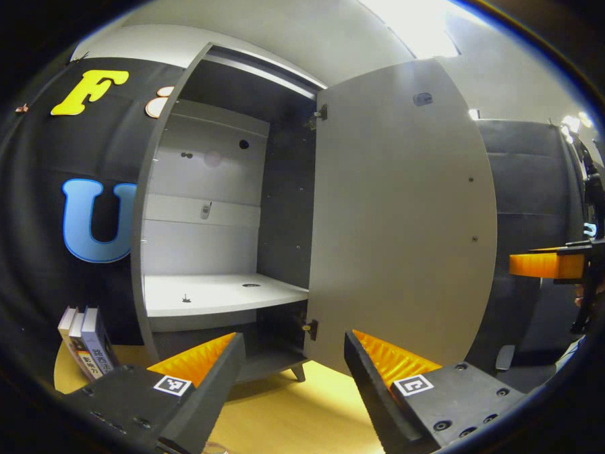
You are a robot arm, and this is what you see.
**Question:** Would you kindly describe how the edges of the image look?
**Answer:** The edges are dark and curved, as in a fisheye view.

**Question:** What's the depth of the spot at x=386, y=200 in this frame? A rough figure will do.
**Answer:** approx. 36 cm

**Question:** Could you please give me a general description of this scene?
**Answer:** A tall cabinet with a dark frame stands with its door swung open, showing a mostly empty interior. Dark fabric with colourful letters hangs to the left, and a few books stand upright below it. Two gripper fingers with orange pads reach in from the bottom of the view.

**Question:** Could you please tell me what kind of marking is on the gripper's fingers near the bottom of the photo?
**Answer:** Black-and-white square tags

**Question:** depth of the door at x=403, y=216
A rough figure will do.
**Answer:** approx. 33 cm

